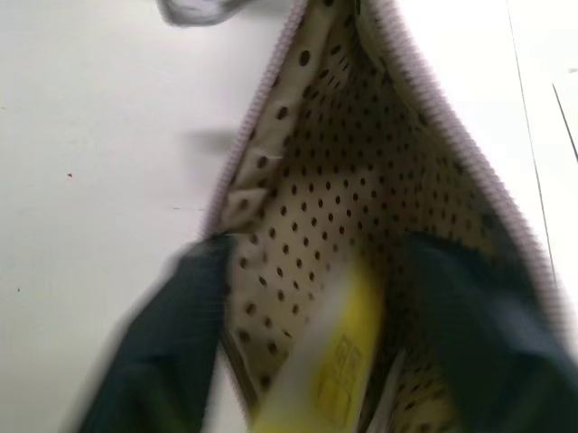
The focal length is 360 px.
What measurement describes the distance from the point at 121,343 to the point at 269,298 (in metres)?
0.059

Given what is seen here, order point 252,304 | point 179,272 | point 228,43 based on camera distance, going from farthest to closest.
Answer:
point 228,43 > point 252,304 > point 179,272

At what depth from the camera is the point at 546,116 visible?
12.10 inches

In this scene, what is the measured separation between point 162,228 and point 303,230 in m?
0.057

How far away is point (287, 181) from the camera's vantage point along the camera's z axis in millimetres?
126

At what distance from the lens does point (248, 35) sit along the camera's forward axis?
0.167 meters

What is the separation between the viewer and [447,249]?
0.278ft

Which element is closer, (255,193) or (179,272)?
(179,272)

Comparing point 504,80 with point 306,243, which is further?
point 504,80

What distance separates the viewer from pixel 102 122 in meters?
0.138

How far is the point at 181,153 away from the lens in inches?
5.92

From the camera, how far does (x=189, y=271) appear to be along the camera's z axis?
0.079 metres

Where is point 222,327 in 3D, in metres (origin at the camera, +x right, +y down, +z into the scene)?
(-0.014, 0.025, 0.082)

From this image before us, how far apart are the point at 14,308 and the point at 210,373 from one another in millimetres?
86

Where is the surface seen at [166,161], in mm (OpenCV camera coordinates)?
(-49, -24, 147)

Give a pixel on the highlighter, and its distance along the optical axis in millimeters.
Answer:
(339, 362), 117 millimeters

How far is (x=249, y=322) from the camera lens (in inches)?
4.38
